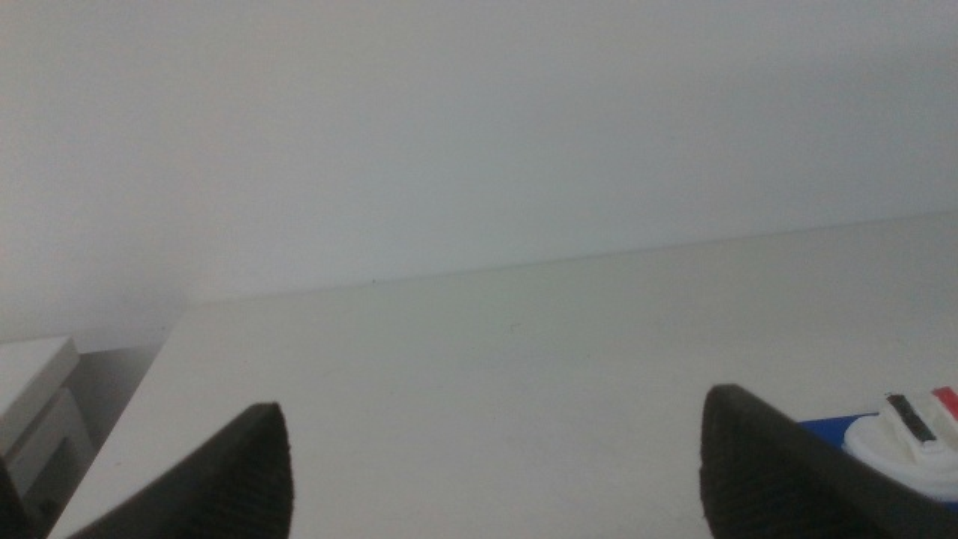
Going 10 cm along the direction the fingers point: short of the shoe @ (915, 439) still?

Yes.

